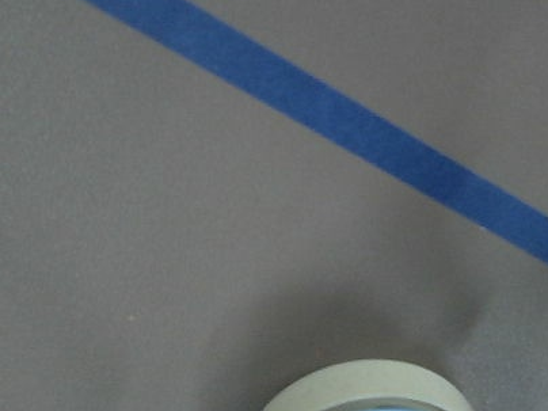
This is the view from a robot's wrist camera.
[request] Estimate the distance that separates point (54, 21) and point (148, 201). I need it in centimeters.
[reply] roughly 4.3 centimeters
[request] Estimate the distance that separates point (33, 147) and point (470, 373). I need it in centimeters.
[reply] roughly 12.6 centimeters
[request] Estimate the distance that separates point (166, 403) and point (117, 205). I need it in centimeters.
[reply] roughly 5.8 centimeters
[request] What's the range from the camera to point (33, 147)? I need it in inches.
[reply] About 5.7 inches.
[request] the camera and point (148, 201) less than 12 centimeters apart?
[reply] no
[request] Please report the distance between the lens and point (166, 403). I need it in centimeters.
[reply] I'd estimate 17.2 centimeters.
